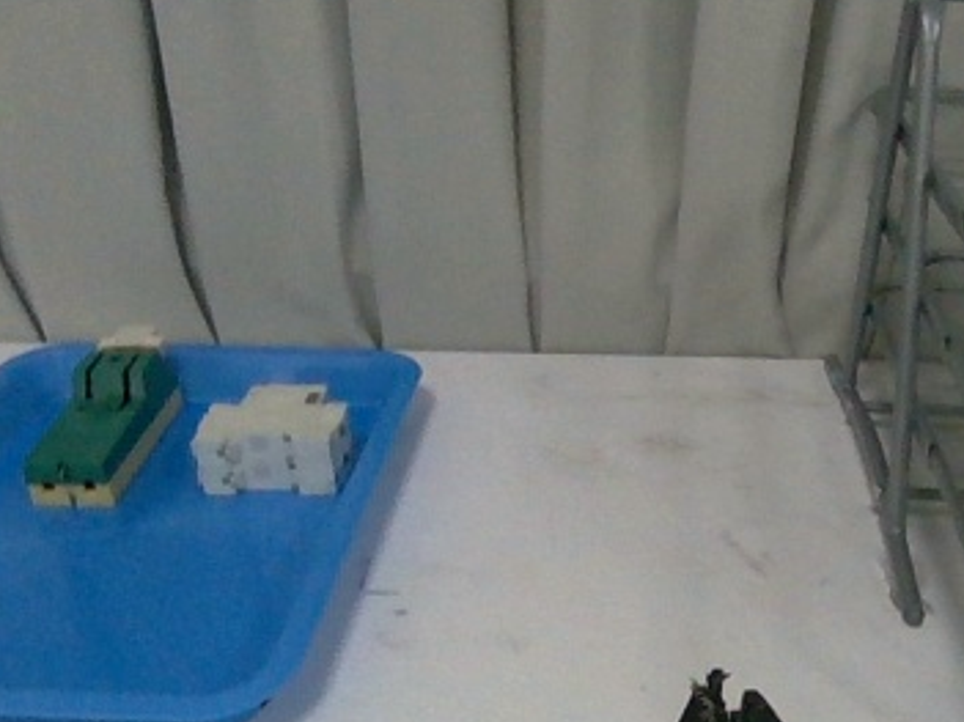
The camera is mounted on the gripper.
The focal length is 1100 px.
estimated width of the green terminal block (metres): 0.054
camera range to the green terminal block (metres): 0.594
